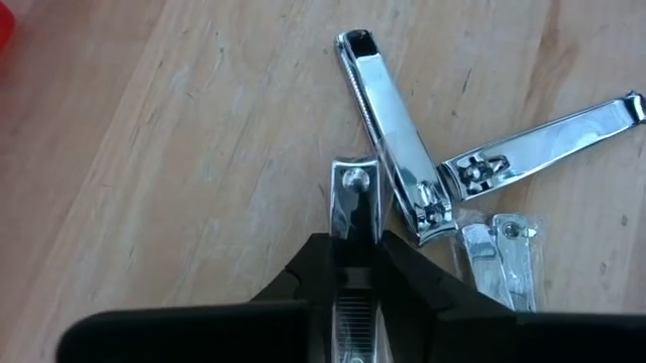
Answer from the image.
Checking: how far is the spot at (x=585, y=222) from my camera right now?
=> approximately 0.103 m
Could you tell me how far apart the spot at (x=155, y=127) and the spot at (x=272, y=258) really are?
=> approximately 0.058 m
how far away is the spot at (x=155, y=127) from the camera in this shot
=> approximately 0.109 m
